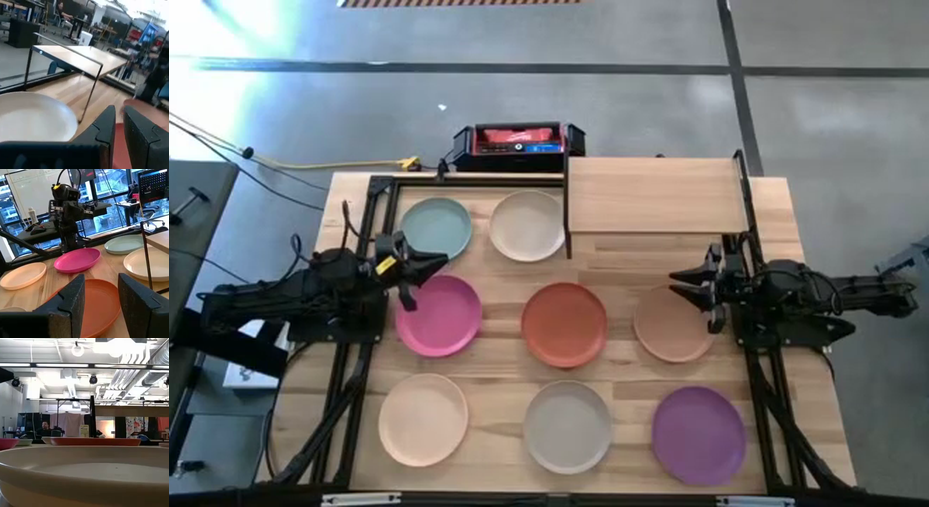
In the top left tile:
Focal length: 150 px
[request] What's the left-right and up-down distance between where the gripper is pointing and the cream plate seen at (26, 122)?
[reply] Move 19.7 centimetres left and 14.3 centimetres down to align with the cream plate seen at (26, 122).
